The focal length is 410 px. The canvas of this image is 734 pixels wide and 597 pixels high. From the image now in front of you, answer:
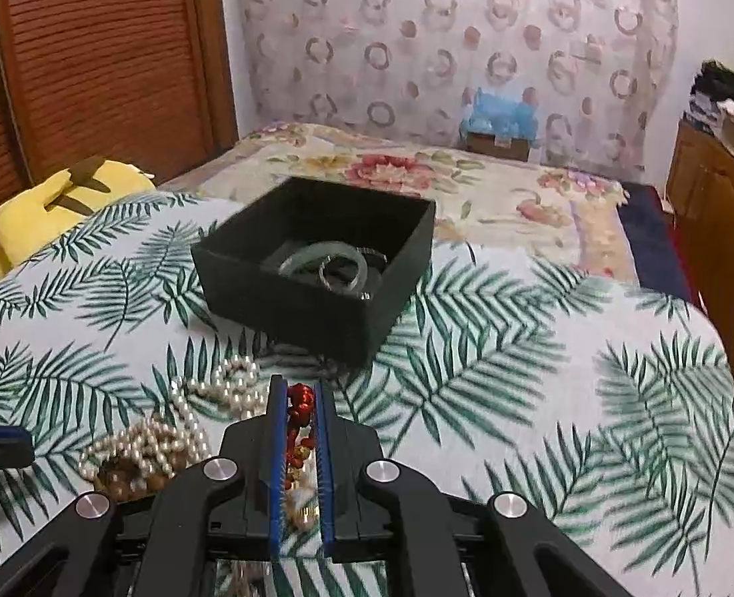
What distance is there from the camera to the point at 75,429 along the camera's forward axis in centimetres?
19.8

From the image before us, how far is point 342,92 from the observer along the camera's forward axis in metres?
2.04

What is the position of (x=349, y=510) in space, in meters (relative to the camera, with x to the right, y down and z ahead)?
(-0.002, 0.042, 0.074)

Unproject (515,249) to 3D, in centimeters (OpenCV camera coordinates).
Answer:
(34.2, -10.9, 89.6)

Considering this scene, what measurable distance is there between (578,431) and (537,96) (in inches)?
79.96

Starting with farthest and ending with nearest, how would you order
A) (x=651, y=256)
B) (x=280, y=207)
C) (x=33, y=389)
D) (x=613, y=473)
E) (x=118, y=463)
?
(x=651, y=256)
(x=280, y=207)
(x=33, y=389)
(x=613, y=473)
(x=118, y=463)

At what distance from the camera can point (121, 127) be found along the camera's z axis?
0.94 meters

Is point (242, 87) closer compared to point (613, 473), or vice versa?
point (613, 473)

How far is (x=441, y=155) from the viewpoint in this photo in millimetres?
1316

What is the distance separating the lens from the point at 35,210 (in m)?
0.54

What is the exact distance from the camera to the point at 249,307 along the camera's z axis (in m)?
0.26

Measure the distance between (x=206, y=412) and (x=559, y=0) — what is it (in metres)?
2.17

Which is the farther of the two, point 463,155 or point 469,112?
point 469,112

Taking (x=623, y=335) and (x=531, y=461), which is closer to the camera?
(x=531, y=461)

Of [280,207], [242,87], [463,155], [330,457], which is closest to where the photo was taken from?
[330,457]

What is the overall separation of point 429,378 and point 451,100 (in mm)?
2026

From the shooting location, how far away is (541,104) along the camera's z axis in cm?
177.5

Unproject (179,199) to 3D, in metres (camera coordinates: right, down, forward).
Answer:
(-0.219, -0.117, 0.438)

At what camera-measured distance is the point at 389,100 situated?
200.3cm

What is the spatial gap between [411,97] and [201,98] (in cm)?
115.4

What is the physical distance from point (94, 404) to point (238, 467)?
20.4 centimetres

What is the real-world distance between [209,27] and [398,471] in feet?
5.30

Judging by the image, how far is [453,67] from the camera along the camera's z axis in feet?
5.95
